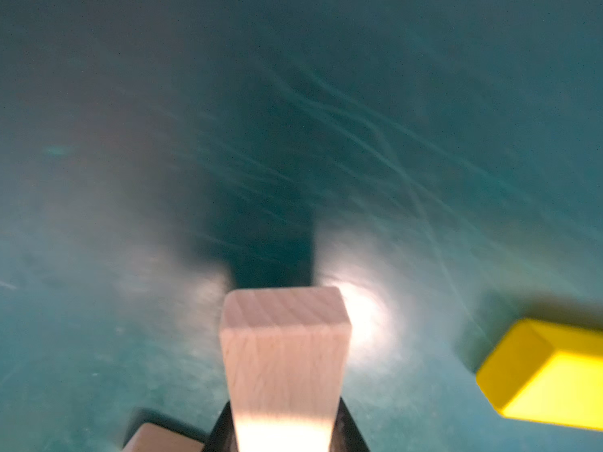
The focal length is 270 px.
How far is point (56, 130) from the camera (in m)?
0.06
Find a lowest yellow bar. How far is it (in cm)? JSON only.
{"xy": [562, 375], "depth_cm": 8.5}
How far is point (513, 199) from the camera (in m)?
0.07
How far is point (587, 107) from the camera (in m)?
0.06
